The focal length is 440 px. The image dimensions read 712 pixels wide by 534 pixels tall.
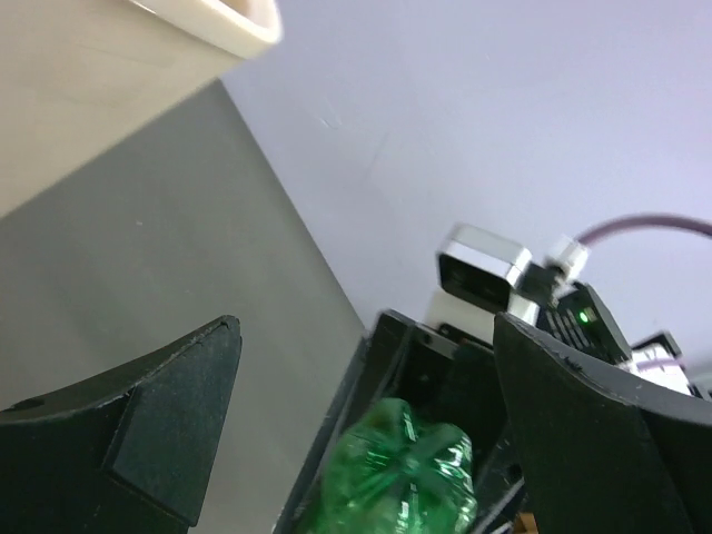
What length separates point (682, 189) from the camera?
648 millimetres

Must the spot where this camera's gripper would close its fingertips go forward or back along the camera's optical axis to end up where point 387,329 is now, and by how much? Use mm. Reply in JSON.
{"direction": "forward", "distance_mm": 96}

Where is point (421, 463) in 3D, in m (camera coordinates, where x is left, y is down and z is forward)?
(-0.023, 0.075, 0.166)

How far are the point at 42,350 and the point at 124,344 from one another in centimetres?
6.5

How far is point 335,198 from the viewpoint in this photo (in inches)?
30.71

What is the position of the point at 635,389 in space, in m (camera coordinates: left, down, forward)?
(-0.052, 0.023, 0.081)

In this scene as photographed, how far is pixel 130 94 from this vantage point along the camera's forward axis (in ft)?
0.65

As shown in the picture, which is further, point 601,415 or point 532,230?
point 532,230

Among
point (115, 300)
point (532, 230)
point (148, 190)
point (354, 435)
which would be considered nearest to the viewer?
point (354, 435)

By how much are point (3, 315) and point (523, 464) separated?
0.34 m

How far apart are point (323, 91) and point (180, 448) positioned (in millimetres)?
710

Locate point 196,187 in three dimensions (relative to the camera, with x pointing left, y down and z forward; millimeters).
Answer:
(209, -101, 547)

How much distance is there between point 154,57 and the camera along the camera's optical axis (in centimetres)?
17.6

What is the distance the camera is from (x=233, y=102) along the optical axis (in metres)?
0.73

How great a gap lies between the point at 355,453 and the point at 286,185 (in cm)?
67.4

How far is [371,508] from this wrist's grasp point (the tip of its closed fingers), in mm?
70

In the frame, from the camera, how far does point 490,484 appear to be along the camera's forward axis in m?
0.20

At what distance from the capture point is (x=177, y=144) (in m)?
0.55

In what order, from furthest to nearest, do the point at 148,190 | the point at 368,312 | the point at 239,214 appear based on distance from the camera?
1. the point at 368,312
2. the point at 239,214
3. the point at 148,190

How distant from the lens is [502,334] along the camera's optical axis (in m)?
0.14

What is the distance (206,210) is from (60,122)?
357 millimetres

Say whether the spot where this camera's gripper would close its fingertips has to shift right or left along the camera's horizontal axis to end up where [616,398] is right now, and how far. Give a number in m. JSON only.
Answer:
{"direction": "right", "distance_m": 0.044}

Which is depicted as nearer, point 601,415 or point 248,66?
point 601,415

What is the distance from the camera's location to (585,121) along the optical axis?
649 millimetres

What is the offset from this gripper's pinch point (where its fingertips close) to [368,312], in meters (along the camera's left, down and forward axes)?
(-0.013, 0.065, 0.682)

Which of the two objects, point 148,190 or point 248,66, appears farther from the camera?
point 248,66

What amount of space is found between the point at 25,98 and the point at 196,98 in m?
0.52
